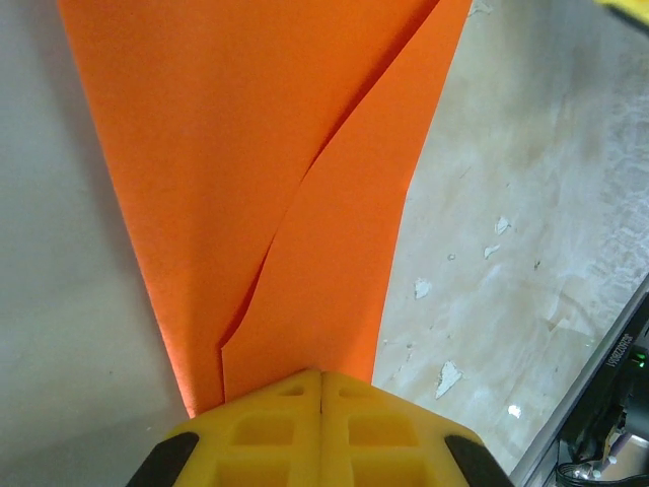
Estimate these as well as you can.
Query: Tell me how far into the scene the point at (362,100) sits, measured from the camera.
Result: approximately 8.3 cm
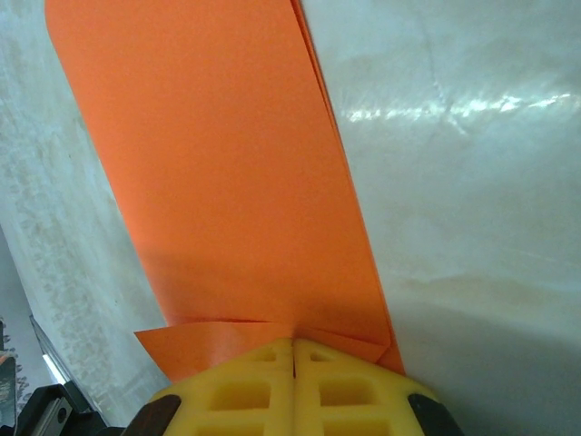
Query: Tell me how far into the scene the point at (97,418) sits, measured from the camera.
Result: approximately 17.0 cm
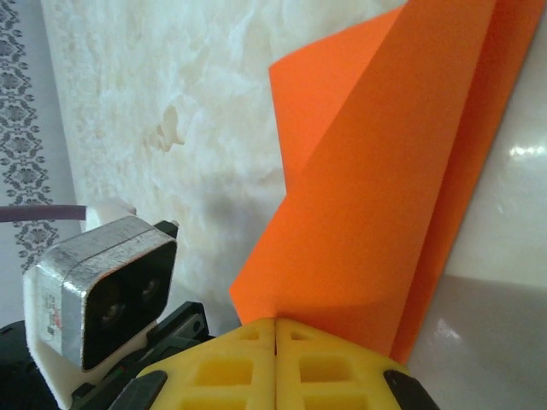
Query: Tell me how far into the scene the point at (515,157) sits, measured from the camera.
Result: approximately 7.2 cm
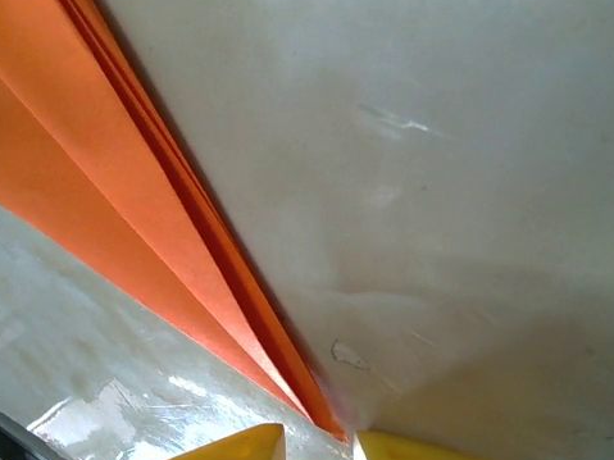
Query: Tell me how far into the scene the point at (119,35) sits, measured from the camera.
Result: approximately 7.6 cm
